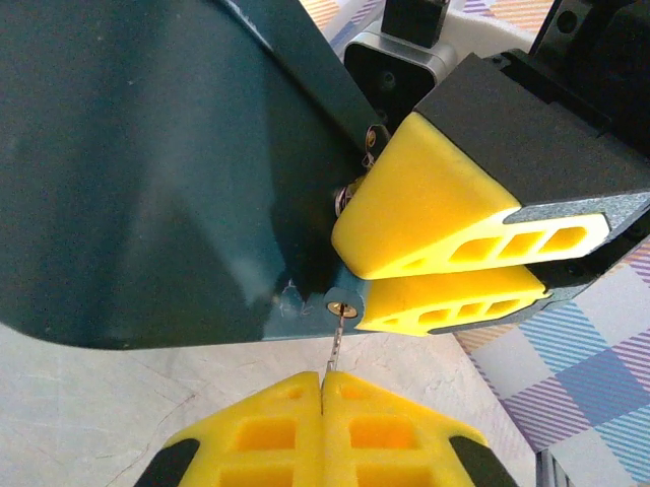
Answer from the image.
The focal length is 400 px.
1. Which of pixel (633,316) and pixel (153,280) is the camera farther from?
pixel (633,316)
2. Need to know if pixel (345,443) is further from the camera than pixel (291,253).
no
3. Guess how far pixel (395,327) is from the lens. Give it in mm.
around 122 mm
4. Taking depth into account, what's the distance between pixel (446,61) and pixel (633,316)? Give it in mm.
around 601 mm
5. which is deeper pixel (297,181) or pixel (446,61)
pixel (446,61)
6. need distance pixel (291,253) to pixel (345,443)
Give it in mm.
around 47 mm
